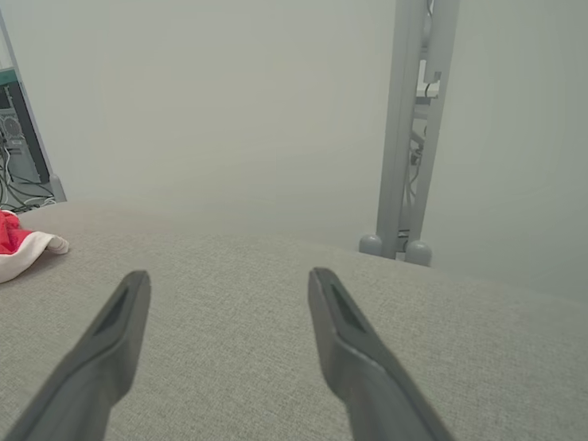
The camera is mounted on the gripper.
range to the spot at <139, 189> (centimeters): 93.6
range to the spot at <23, 123> (centimeters): 153.0
range to the spot at <58, 189> (centimeters): 108.5
range to the spot at <488, 64> (centimeters): 54.3
range to the spot at <550, 41> (centimeters): 50.7
range to the spot at <527, 78> (centimeters): 53.1
line length the spot at <58, 189> to the spot at <293, 422> (centimeters): 113.1
range to the spot at <293, 422> (centimeters): 22.4
